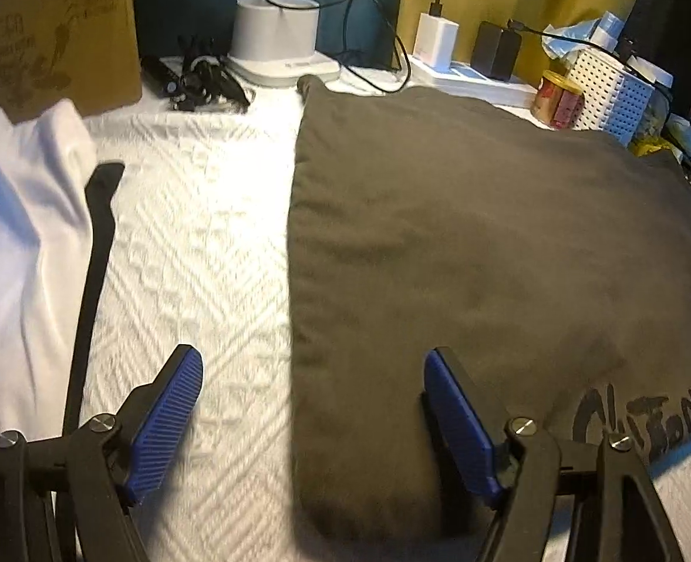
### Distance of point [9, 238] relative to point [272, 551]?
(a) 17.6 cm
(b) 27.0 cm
a

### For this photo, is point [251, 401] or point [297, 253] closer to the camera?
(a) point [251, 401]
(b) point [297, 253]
a

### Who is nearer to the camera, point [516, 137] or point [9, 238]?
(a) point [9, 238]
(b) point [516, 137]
a

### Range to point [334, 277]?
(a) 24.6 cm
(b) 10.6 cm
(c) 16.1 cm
c

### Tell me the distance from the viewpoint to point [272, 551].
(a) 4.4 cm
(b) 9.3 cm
b

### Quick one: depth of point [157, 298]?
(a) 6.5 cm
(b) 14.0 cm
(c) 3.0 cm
b

